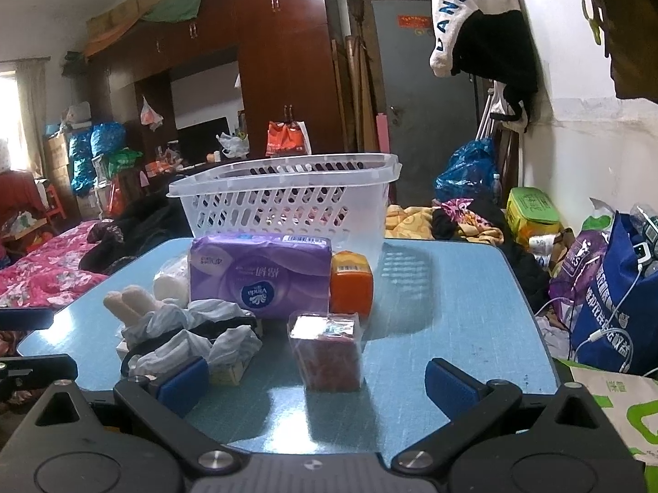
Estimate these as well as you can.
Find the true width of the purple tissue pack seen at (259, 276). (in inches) 2.6
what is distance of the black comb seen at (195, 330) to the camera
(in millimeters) 227
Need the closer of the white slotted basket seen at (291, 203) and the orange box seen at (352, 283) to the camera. orange box
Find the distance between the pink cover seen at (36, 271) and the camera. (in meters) 1.196
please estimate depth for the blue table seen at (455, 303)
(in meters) 0.330
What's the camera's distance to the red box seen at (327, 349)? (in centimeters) 21.2
